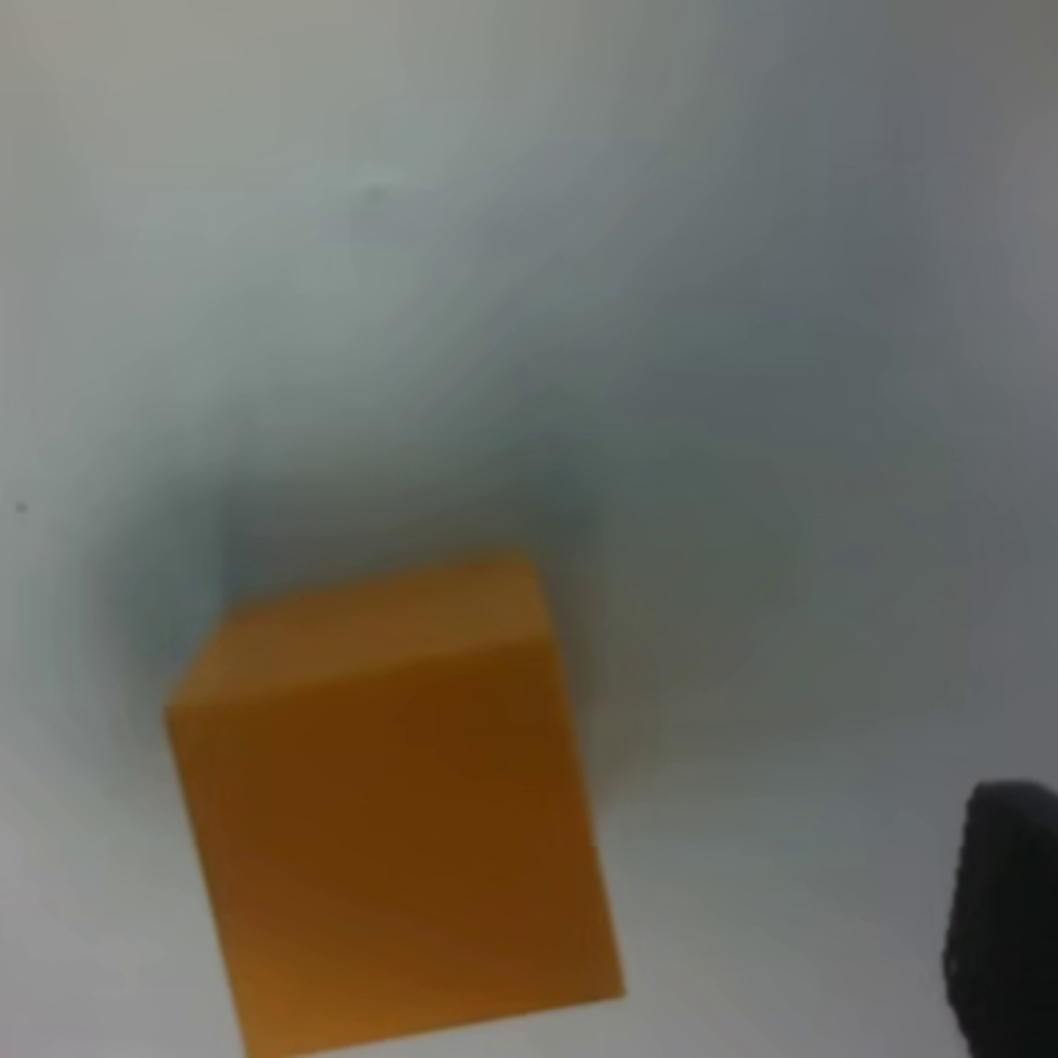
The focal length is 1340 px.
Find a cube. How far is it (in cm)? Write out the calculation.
Position in the image: (397, 805)
Edges: (198, 847), (578, 771)
Apparent size = sqrt((578 - 198)**2 + (847 - 771)**2) = 388 px
Real size ~ 3.7 cm
Depth = focal length * real size / apparent size = 1340 * 3.7 / 388 = 12.8 cm
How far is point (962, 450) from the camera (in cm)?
15.8
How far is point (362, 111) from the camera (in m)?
0.153
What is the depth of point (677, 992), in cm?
16.9
